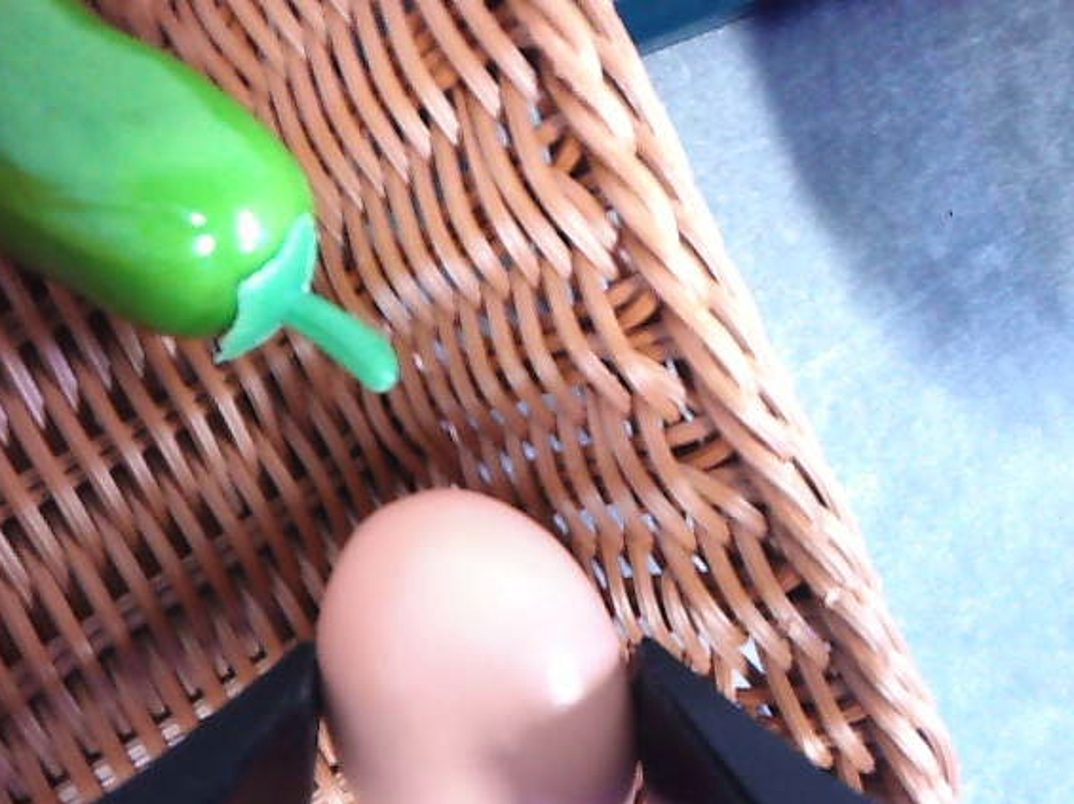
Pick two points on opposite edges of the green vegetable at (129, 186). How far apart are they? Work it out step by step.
Actual size: about 3.0 cm
Opposite edges: (72, 288), (194, 73)
Size in the image = sqrt((194 - 72)^2 + (288 - 73)^2) = 247 px
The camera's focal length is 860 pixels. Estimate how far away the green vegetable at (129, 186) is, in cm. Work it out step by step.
Distance = focal length * actual size / size in the image = 860 * 3.0 / 247 = 10.4 cm
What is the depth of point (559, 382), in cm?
12.3
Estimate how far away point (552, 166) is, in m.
0.111
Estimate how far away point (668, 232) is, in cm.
10.7
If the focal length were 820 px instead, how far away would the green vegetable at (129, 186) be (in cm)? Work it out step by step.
Distance = focal length * actual size / size in the image = 820 * 3.0 / 247 = 10.0 cm
